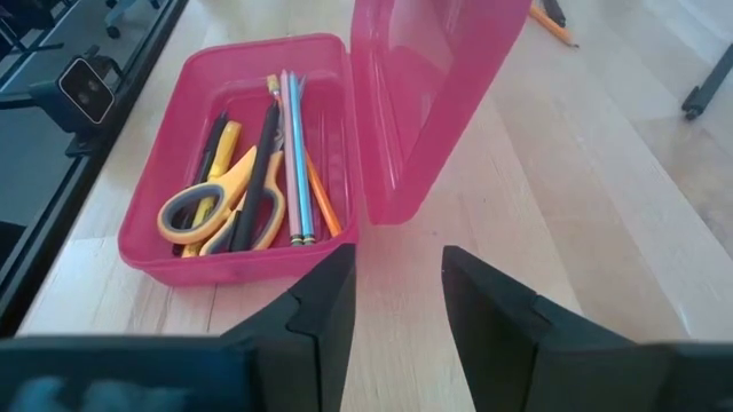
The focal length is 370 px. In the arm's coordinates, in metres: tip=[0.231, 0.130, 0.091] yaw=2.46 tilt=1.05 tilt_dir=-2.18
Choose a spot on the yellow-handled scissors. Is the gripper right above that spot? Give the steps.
Yellow-handled scissors: at (226, 203)
Where the gripper would land: (411, 371)
Offset right in the image ≈ -0.115 m
Offset up in the image ≈ 0.102 m
Image right, in the arm's axes = (cos(yaw), sin(yaw)) = (cos(2.46), sin(2.46)) = (-0.777, 0.630)
Image up, in the arm's axes = (-sin(yaw), cos(yaw)) = (-0.630, -0.777)
Move = offset right × image right + offset up × image up = -0.115 × (-0.777, 0.630) + 0.102 × (-0.630, -0.777) = (0.025, -0.152) m
Goal = tip + move = (0.231, 0.130) + (0.025, -0.152) = (0.256, -0.022) m
Length of the move = √(0.025² + (-0.152)²) = 0.154 m
Lined up (within 0.02 m)? 0.154 ≥ 0.02, so no
